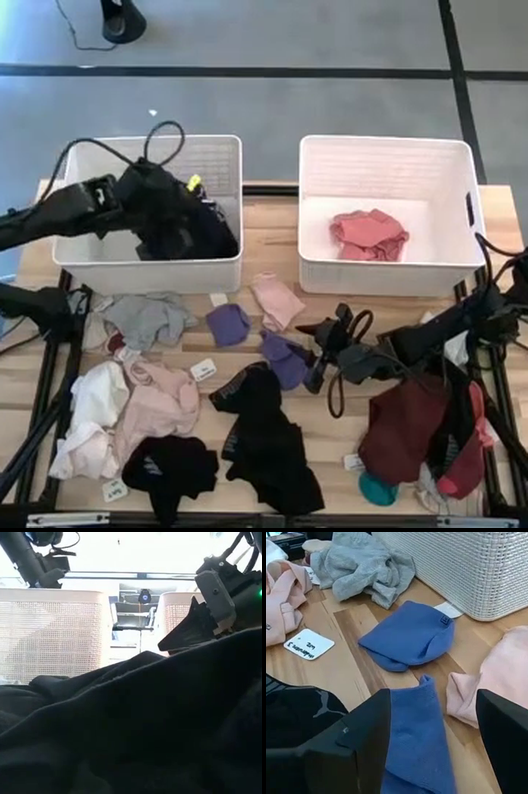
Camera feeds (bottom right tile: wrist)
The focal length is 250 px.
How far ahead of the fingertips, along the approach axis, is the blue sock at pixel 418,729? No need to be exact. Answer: 2 inches.
